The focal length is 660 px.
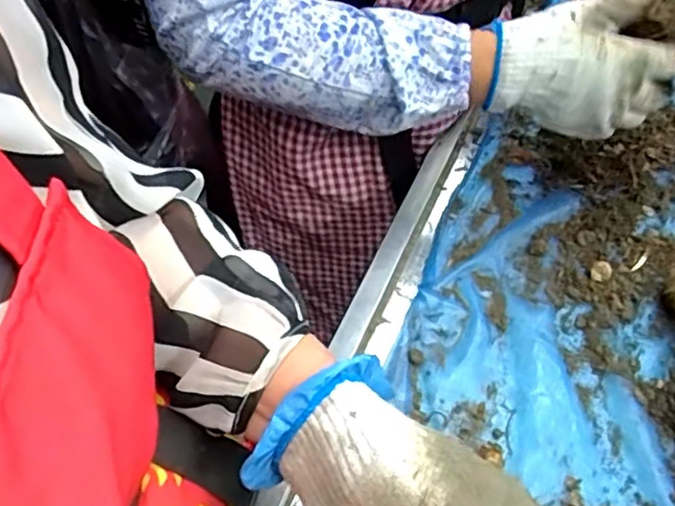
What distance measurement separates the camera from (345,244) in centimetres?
67.3

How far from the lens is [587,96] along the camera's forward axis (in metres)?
0.468

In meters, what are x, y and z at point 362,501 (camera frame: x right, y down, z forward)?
(0.010, 0.100, 0.265)

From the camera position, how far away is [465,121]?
0.621 metres

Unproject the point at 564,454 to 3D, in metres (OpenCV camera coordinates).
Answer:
(0.159, 0.140, 0.455)

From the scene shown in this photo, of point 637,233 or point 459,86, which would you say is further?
point 637,233

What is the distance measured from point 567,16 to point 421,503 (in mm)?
361

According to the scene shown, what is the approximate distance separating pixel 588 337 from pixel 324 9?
0.319m

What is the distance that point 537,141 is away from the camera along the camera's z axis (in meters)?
0.642

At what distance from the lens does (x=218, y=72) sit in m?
0.474

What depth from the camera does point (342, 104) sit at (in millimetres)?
486

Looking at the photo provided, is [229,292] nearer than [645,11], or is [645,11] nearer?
[229,292]

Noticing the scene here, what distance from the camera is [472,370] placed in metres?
0.490

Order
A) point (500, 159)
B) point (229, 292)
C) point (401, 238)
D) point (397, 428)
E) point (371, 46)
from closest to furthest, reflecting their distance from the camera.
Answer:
1. point (397, 428)
2. point (229, 292)
3. point (371, 46)
4. point (401, 238)
5. point (500, 159)

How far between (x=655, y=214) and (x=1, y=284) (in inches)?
21.70

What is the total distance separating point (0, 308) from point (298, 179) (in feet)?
1.388

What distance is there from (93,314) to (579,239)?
0.449 metres

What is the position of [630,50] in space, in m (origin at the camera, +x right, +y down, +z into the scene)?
(0.206, -0.142, 0.453)

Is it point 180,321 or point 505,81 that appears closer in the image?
point 180,321

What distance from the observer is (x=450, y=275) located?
1.786 ft

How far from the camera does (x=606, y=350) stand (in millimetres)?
501

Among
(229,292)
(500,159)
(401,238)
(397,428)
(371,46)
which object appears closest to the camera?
(397,428)

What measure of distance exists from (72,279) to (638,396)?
1.364 ft
